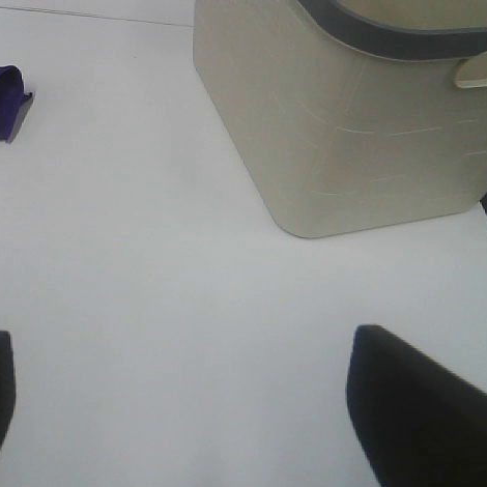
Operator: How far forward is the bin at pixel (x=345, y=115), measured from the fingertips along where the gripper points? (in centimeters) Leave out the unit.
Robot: 24.4
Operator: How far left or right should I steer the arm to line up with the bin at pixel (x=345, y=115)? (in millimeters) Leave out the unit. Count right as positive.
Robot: +114
